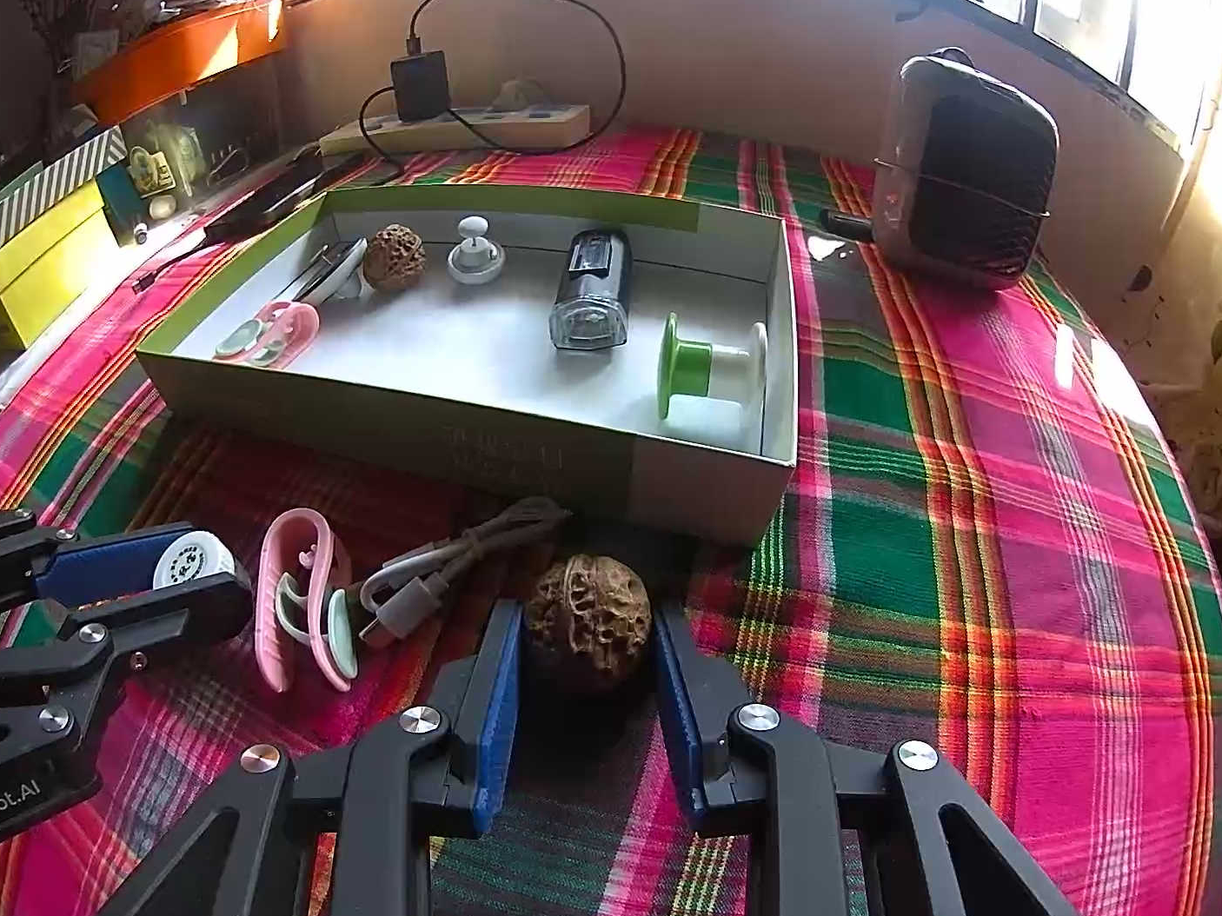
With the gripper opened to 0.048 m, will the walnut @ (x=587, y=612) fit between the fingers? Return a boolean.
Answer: true
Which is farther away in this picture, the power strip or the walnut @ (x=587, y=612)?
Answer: the power strip
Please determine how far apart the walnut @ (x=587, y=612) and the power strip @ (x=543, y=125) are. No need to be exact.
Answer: approximately 0.40 m
